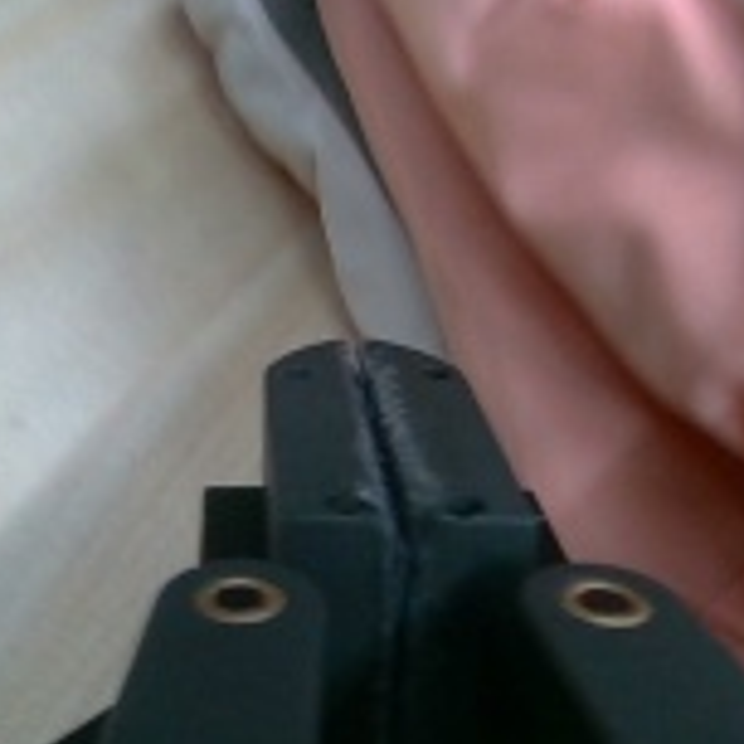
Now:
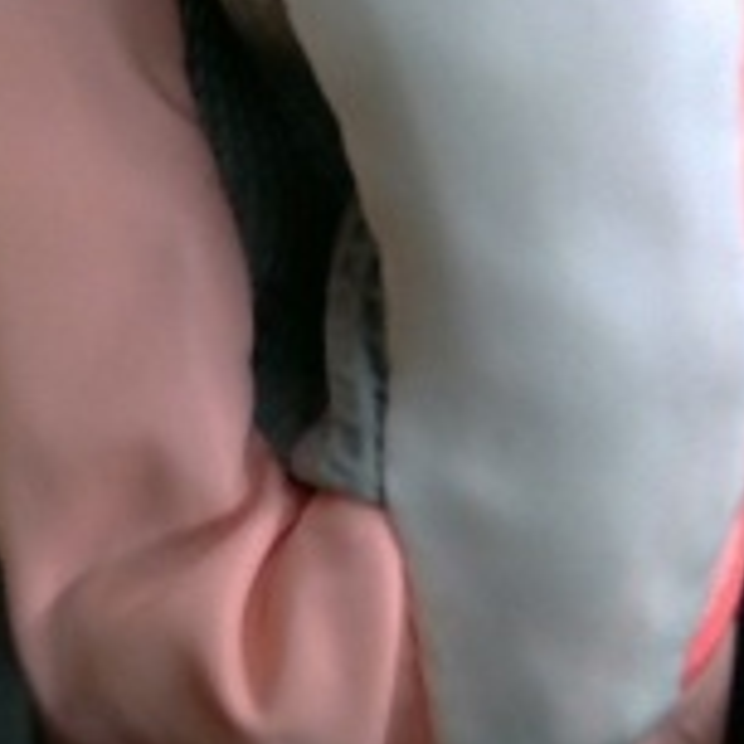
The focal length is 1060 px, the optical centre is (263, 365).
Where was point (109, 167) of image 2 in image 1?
[555, 62]
